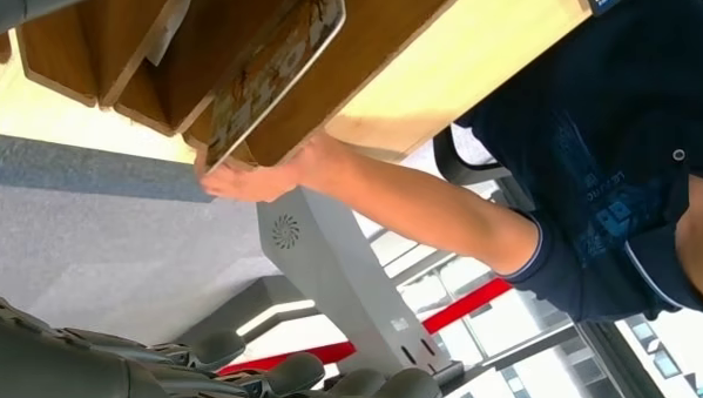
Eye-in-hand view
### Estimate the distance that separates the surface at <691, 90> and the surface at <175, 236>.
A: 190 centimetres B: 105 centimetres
A: 190 centimetres

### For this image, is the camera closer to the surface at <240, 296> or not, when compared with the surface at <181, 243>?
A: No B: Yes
A: No

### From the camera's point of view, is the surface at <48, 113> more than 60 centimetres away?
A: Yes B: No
B: No

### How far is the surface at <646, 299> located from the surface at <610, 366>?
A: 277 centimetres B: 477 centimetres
A: 277 centimetres

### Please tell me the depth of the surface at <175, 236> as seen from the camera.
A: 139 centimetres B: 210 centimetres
B: 210 centimetres

